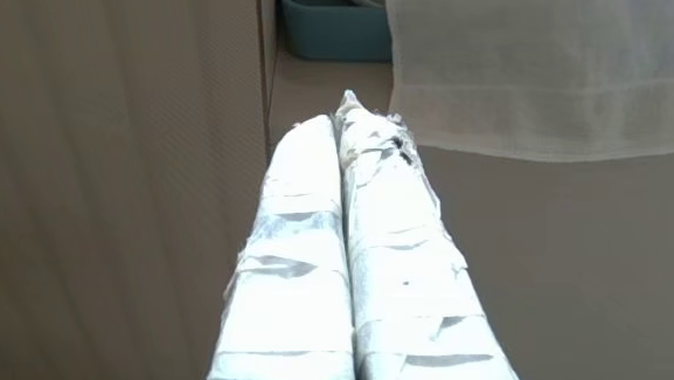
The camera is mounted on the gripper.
From where the picture was taken, the point at (572,288) is about fifty-seven centimetres away.
The Euclidean distance from the point at (557,71) to the point at (572,288) measures nineteen centimetres.
Judging by eye, the point at (557,71) is forty-four centimetres from the camera.
In camera coordinates, the point at (509,239) has a depth of fifty-two centimetres.
The point at (251,9) lies at roughly thirty-seven centimetres from the camera.
In this image, the depth of the point at (542,310) is roughly fifty-nine centimetres.
